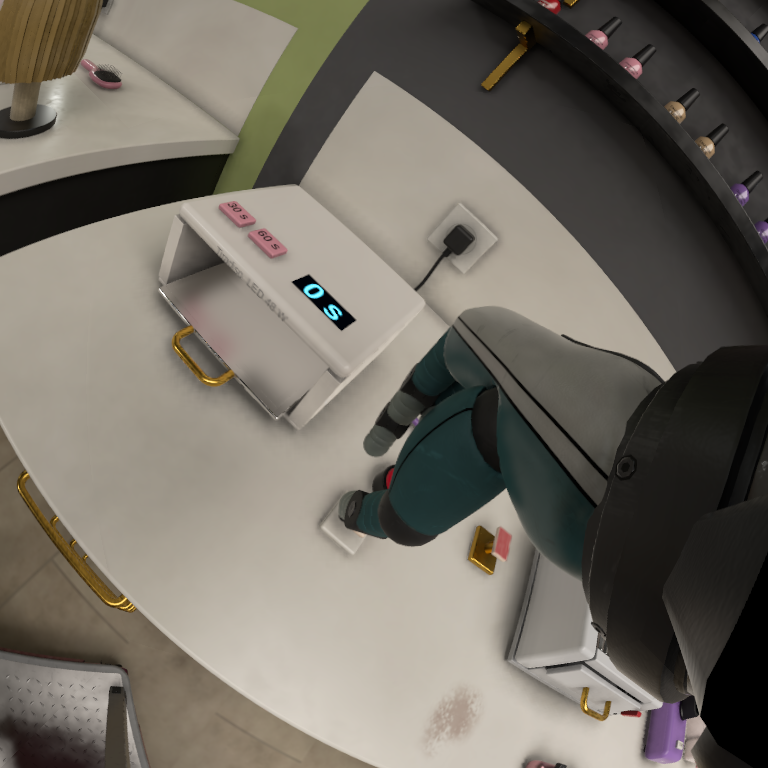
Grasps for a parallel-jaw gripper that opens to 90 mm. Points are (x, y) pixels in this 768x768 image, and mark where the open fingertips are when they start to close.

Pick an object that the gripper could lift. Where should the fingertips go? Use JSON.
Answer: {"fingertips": [[484, 582], [488, 515]]}

